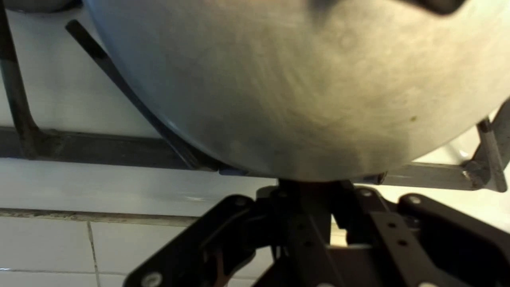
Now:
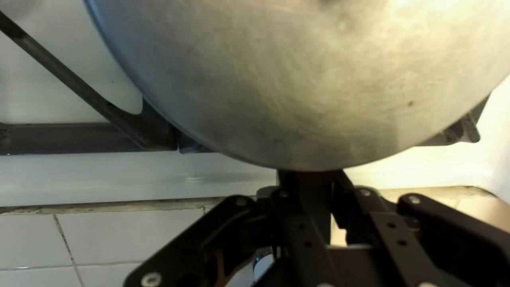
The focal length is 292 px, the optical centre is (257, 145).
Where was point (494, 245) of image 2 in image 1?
on the gripper
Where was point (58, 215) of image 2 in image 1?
[92, 223]
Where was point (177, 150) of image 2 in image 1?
[218, 171]
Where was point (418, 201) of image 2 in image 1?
on the gripper
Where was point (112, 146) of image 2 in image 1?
[156, 161]
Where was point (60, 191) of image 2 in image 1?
[98, 199]
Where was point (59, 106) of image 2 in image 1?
[112, 119]
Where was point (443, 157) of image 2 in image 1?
[467, 201]
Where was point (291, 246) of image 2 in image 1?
on the gripper
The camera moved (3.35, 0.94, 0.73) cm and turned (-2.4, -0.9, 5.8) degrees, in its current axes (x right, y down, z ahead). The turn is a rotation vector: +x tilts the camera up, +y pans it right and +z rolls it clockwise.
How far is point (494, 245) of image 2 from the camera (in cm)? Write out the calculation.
Match in image 1: it moves with the camera, so can't triangulate
Depth by eye ≈ 9.3 cm
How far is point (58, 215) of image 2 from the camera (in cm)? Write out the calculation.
Match in image 1: (92, 223)
Lens distortion: small
Corrected for the turn = (92, 223) rotated by (2.4, 0.9, -5.8) degrees = (108, 225)
Shift in x = 108 − 58 = 50 px
Pixels from centre = 108 − 257 = -149 px
Depth = (focal length × move right − pixels from centre × move ahead) ÷ shift = (292 × 3.35 − (-149) × 0.73) ÷ 50 = (978.2 − (-108.77)) ÷ 50 = 1086.97 ÷ 50 = 21.7 cm
